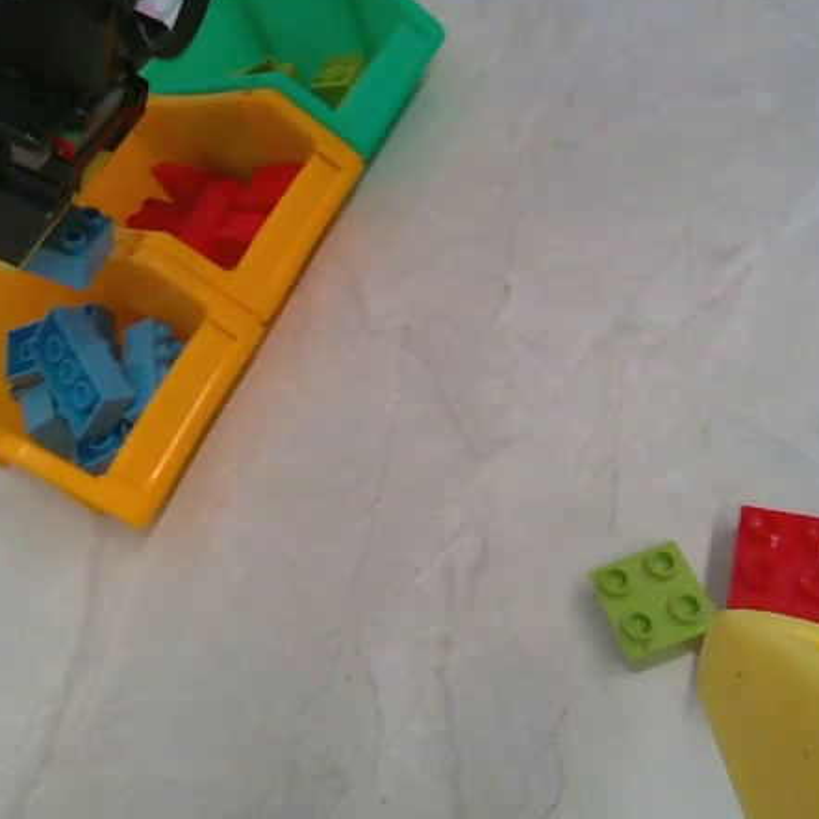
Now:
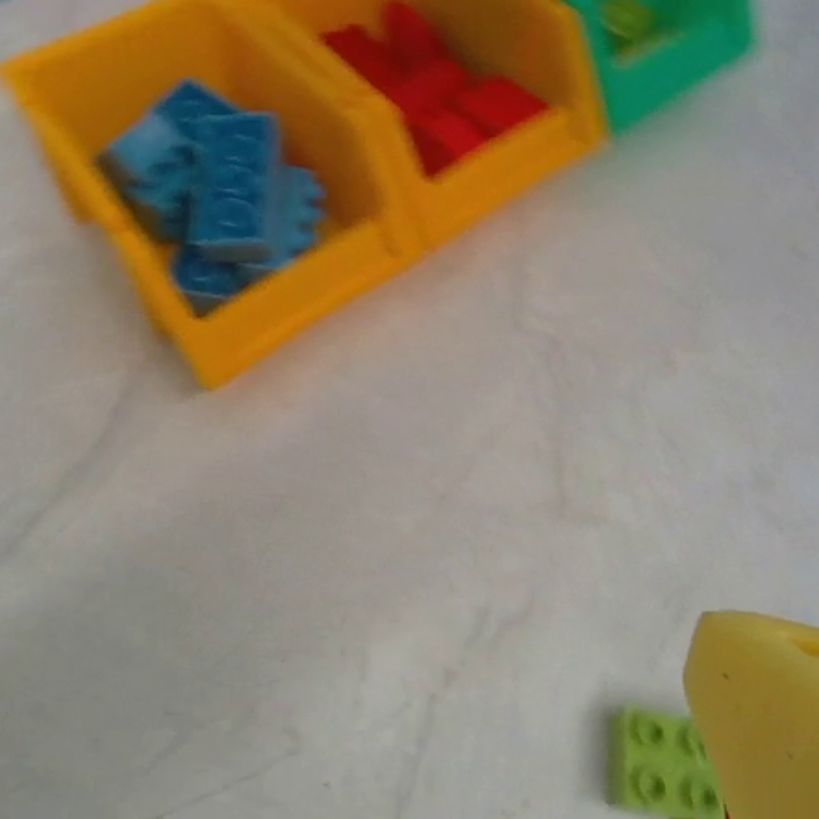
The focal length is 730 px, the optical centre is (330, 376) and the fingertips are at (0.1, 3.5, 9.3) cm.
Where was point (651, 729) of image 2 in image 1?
[616, 577]
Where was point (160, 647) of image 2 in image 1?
[197, 764]
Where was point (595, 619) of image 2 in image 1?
[545, 521]
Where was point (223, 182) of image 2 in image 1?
[66, 377]
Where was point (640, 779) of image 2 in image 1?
[627, 627]
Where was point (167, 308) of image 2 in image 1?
[77, 485]
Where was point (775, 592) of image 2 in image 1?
[682, 406]
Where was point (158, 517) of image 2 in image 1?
[154, 657]
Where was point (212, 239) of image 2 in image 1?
[86, 421]
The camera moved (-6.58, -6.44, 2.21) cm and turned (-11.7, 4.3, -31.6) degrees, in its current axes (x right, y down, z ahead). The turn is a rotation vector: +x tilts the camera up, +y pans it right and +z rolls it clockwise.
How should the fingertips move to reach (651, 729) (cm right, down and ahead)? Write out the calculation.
In image 1: (616, 577)
Lens distortion: small
Corrected for the turn = (616, 577) rotated by (11.7, -4.3, 31.6) degrees = (447, 524)
Disparity in y = 524 - 729 = -205 px
Pixels from centre = 524 - 376 = 148 px
Depth = (focal length × move down - pixels from centre × move ahead) / disparity = (730 × (-6.44) - 148 × 2.21) / (-205) = (-4701.2 - 327.08) / (-205) = -5028.28 / (-205) = 24.5 cm
Right of the camera ≈ 10.9 cm
Down from the camera ≈ 12.0 cm
Offset = (right, down, depth) - fingertips = (10.9, 12.0, 24.5) - (0.1, 3.5, 9.3) = (10.8, 8.5, 15.2) cm
Would closing now pinch that exact spot? no
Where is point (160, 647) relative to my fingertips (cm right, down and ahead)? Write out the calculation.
In image 1: (197, 764)
Lens distortion: small
Corrected for the turn = (197, 764) rotated by (11.7, -4.3, 31.6) degrees = (15, 471)
Disparity in y = 471 - 647 = -176 px
Pixels from centre = 471 - 376 = 95 px
Depth = (focal length × move down - pixels from centre × move ahead) / disparity = (730 × (-6.44) - 95 × 2.21) / (-176) = (-4701.2 - 209.95) / (-176) = -4911.15 / (-176) = 27.9 cm
Right of the camera = (x - centre x) × depth / focal length = (160 - 330) × 27.9 / 730 = -6.5 cm
Down from the camera = (y - centre y) × depth / focal length = (647 - 376) × 27.9 / 730 = 10.4 cm
Offset = (right, down, depth) - fingertips = (-6.5, 10.4, 27.9) - (0.1, 3.5, 9.3) = (-6.6, 6.9, 18.6) cm
Would closing now pinch that exact spot? no
